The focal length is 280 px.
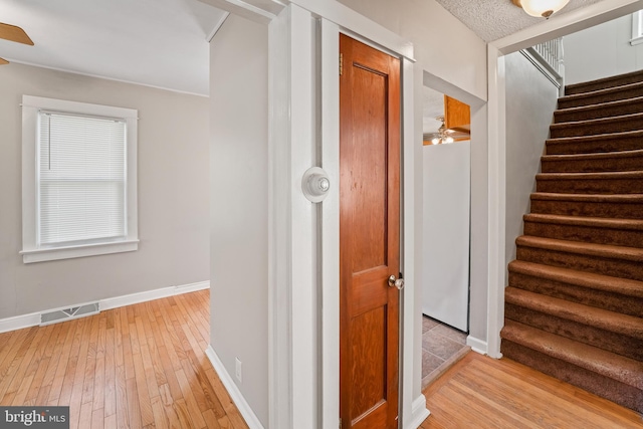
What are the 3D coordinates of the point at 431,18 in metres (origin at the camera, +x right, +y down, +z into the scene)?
(0.68, -1.21, 1.73)

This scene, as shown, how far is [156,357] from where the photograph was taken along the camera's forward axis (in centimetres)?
235

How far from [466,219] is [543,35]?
1529mm

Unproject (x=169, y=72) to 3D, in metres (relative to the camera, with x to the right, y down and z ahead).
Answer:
(-1.65, -1.53, 3.04)

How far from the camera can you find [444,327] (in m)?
2.92

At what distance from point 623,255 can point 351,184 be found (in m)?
2.32

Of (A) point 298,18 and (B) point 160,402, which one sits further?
(B) point 160,402

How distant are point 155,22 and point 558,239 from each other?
387 cm

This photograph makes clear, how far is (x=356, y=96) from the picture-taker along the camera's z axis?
1.30 metres

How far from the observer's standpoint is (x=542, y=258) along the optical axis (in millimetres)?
2555

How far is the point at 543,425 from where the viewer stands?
5.46ft

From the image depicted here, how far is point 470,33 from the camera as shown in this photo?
2080mm

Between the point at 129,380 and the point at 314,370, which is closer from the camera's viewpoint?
the point at 314,370

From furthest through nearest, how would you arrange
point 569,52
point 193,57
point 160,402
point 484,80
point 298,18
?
1. point 569,52
2. point 193,57
3. point 484,80
4. point 160,402
5. point 298,18

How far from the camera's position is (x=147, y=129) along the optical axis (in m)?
3.42

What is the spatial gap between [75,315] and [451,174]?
427 cm

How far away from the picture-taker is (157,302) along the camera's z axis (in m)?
3.47

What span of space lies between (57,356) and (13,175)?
1821mm

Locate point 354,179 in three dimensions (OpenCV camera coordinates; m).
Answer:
(0.15, -0.17, 1.32)

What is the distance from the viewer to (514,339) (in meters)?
2.28

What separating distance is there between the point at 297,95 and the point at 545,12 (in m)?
1.70

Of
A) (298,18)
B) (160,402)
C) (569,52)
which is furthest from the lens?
(569,52)
